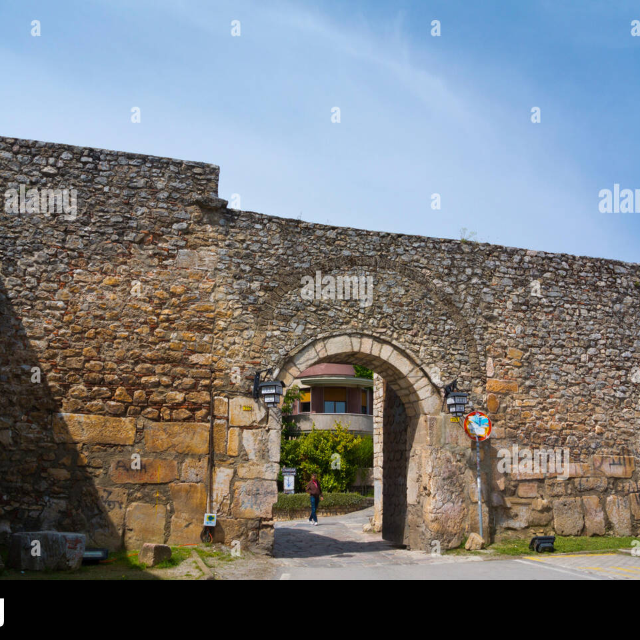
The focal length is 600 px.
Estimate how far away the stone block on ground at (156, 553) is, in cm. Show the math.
Edges: (138, 555), (171, 555)
True span ≈ 37.6 cm
Apparent span = 171 − 138 = 33 px
Depth = focal length × true span / apparent span = 600 × 37.6 / 33 = 683.6 cm
